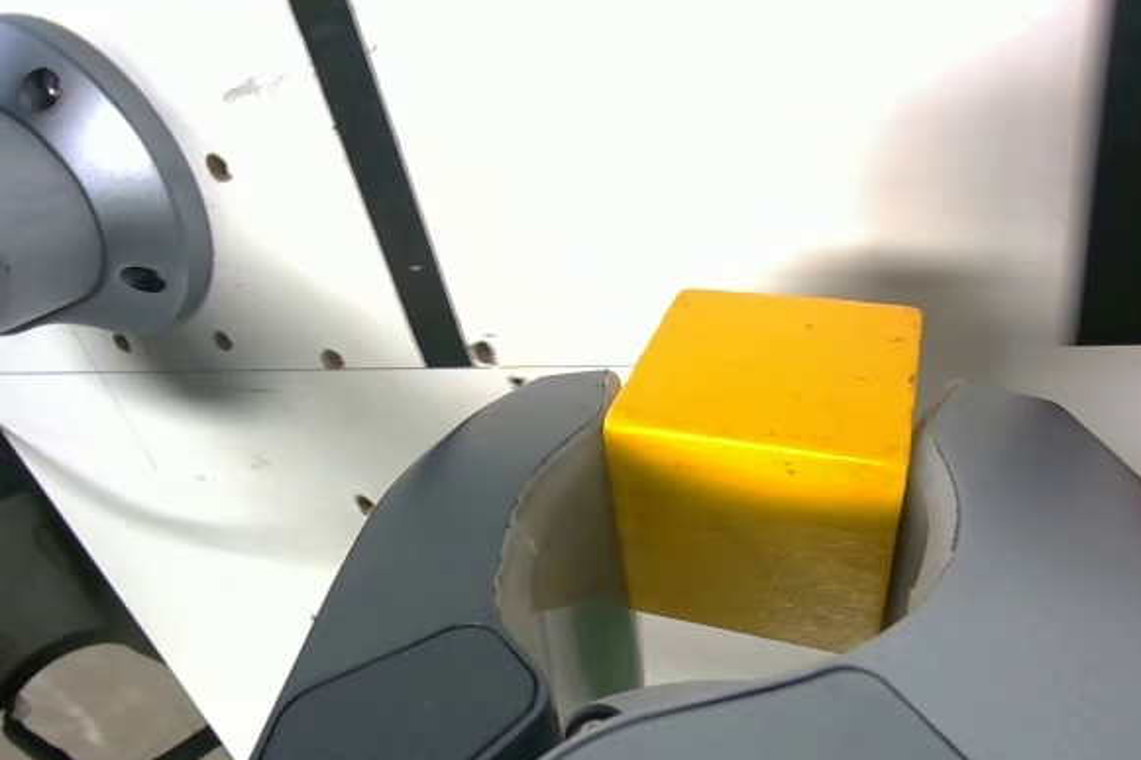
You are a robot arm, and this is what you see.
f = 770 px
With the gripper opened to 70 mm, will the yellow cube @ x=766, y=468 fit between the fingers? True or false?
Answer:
true
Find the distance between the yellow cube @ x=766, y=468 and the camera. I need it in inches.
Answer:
3.8
